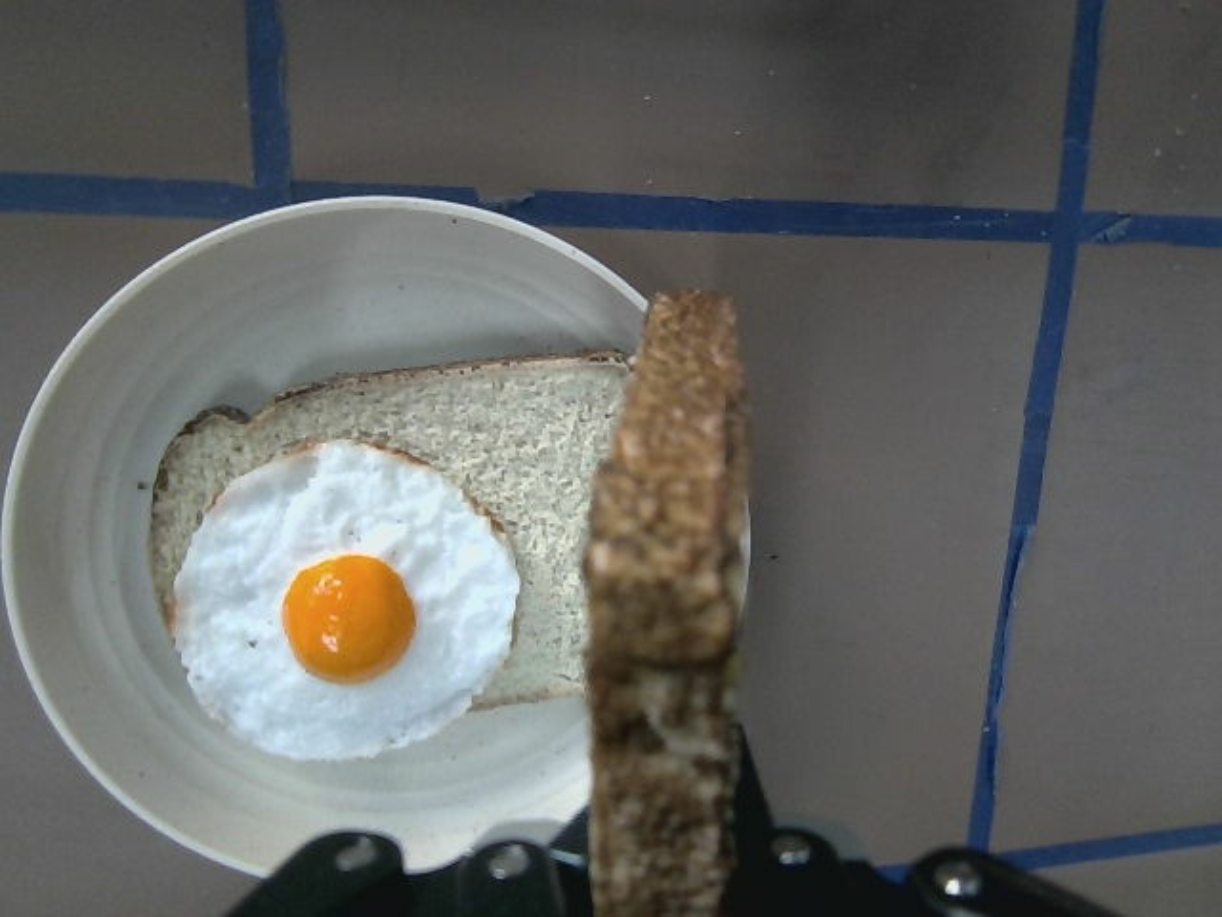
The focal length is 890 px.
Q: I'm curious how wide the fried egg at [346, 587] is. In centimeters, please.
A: about 9 cm
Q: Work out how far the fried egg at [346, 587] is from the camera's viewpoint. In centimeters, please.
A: about 24 cm
